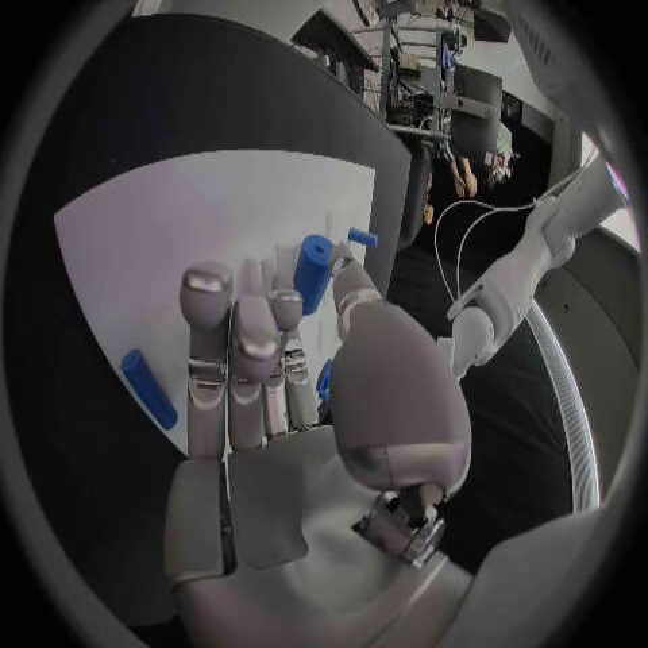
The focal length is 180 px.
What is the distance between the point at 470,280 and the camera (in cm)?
205.1

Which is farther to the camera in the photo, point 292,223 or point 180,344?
point 292,223

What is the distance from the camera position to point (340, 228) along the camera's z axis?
23.7 cm

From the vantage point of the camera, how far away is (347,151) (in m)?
0.20

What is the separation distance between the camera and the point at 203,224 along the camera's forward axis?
0.313ft

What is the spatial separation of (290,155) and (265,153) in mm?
29

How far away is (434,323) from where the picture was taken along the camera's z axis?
4.650 feet

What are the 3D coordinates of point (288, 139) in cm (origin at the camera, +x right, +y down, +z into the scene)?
(-2.6, -12.7, 12.4)

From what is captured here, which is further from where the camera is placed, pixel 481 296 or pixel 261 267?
pixel 481 296

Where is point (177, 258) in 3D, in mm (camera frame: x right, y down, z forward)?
(-87, -32, 88)

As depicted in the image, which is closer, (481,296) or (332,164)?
(332,164)

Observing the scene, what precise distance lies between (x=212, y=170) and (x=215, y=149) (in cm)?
1.2

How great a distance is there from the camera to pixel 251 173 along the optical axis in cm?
11.0

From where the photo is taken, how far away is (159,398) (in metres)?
0.08

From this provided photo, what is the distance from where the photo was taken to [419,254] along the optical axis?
246.6 centimetres

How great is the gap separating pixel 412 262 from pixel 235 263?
100.47 inches

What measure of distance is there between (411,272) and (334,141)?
7.199ft

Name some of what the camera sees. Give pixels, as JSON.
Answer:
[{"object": "small blue peg", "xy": [147, 386]}]
